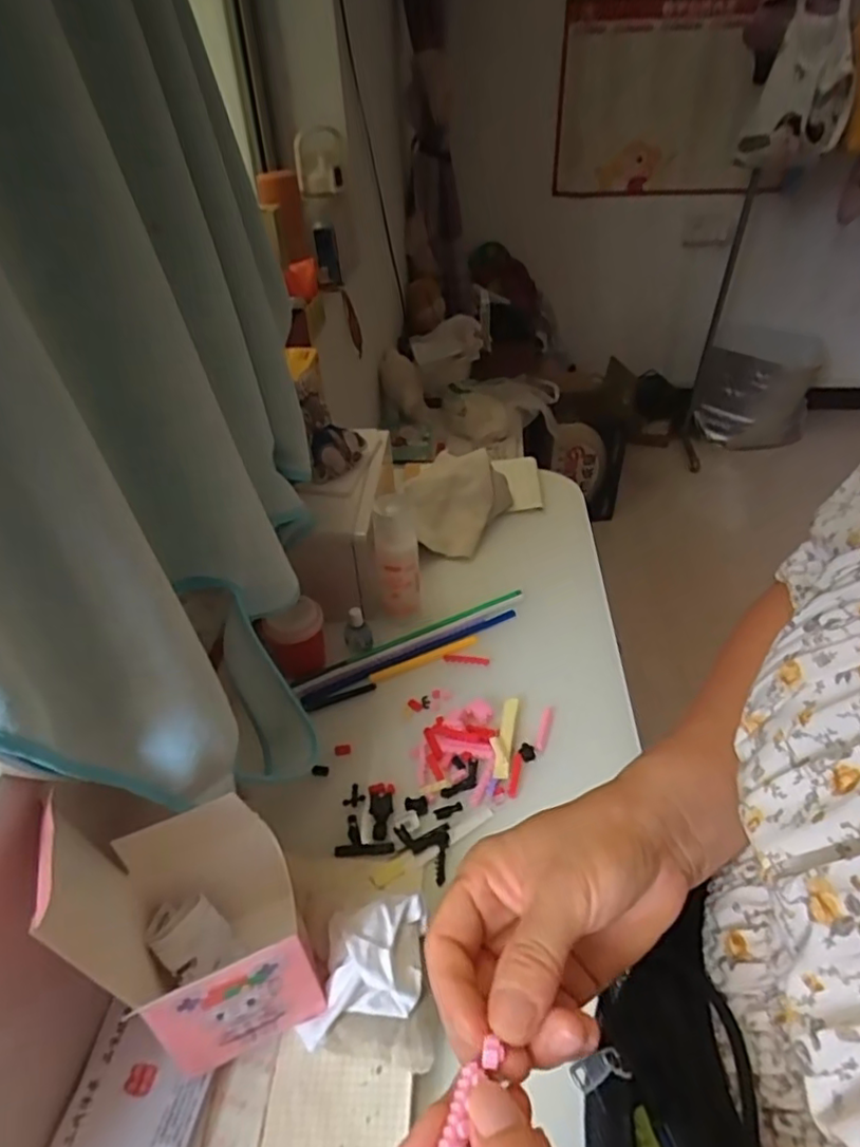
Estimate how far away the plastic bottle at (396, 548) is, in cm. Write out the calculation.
Edges: (391, 494), (403, 618)
Actual size ≈ 13.6 cm
Apparent size = √((403 - 391)² + (618 - 494)²) = 125 px
Focal length ≈ 650 px
Distance from the camera = focal length · actual size / apparent size = 650 · 13.6 / 125 = 70.7 cm
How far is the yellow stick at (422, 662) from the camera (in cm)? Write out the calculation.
Edges: (370, 680), (476, 639)
Actual size ≈ 12.2 cm
Apparent size = √((476 - 370)² + (680 - 639)²) = 114 px
Distance from the camera = focal length · actual size / apparent size = 650 · 12.2 / 114 = 69.6 cm
